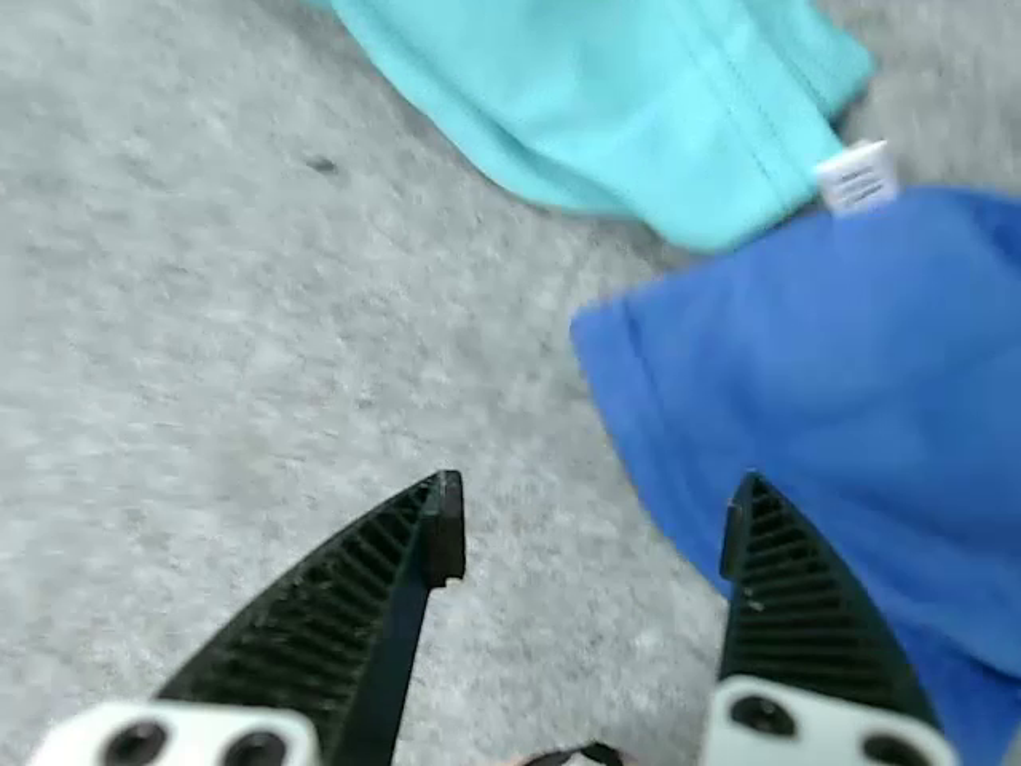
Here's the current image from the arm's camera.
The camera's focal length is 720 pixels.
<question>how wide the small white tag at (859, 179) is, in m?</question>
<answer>0.018</answer>
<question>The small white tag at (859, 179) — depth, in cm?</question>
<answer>18.0</answer>
